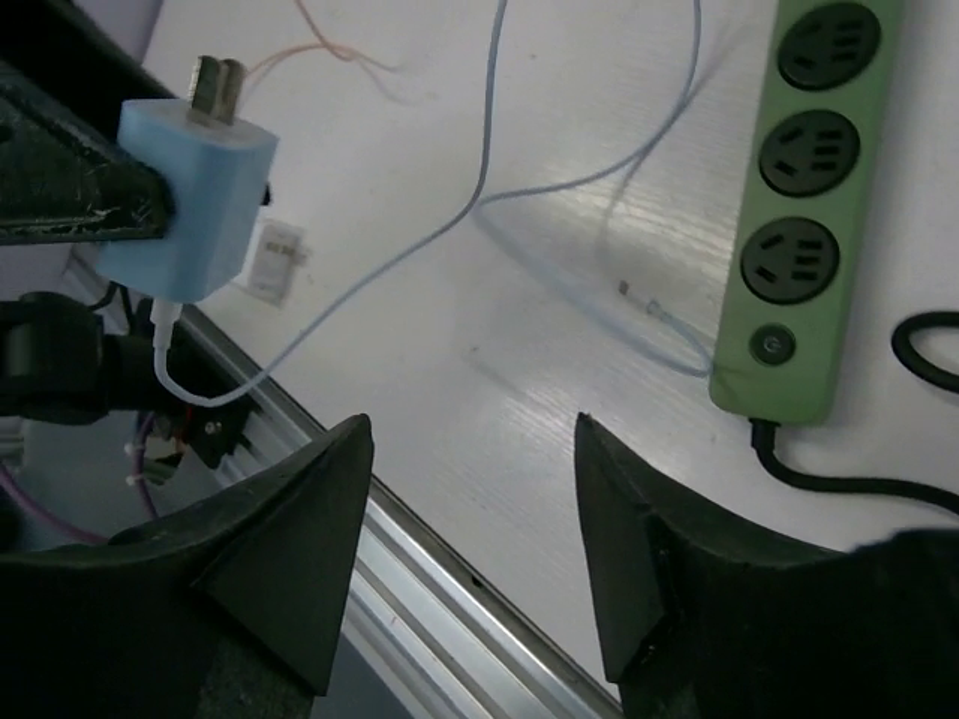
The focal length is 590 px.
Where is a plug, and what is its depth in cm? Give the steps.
Pixel: (215, 156)
Opposite edges: (172, 302), (210, 58)
Span in the image = sqrt((210 - 172)^2 + (302 - 58)^2) = 247 px
Actual span: about 6.2 cm
Depth = focal length * actual span / span in the image = 590 * 6.2 / 247 = 14.8 cm
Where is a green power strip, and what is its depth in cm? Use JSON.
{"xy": [833, 48], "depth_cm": 23.5}
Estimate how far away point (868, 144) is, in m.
0.229
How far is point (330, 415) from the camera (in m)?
0.420
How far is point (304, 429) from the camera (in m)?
0.436
